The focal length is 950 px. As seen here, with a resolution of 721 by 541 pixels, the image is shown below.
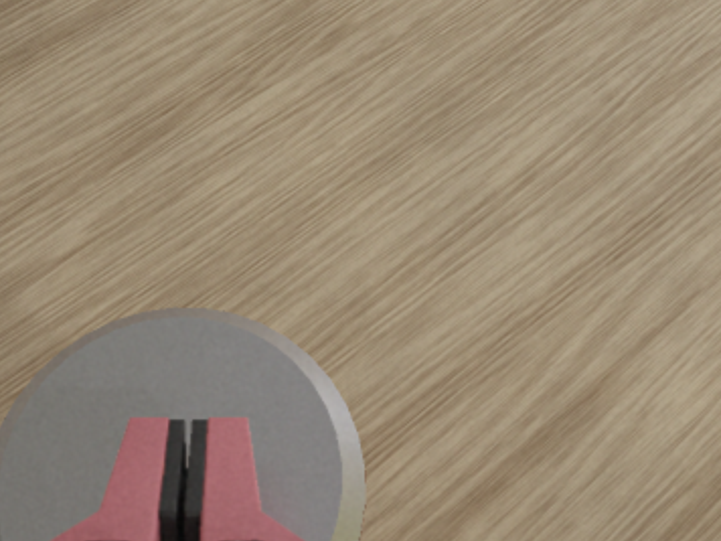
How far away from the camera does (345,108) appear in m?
0.353

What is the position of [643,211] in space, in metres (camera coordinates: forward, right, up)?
(0.336, 0.096, 0.021)

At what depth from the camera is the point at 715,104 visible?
0.360 m

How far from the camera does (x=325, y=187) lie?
33.6cm

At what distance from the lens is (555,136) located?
0.350 meters

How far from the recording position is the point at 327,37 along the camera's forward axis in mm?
370

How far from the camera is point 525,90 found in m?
0.360

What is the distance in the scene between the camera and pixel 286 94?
355mm

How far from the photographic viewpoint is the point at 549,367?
30.7cm

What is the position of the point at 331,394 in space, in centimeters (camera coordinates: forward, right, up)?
(17.1, -0.5, -2.2)

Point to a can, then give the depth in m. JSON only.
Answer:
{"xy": [187, 381], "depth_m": 0.169}
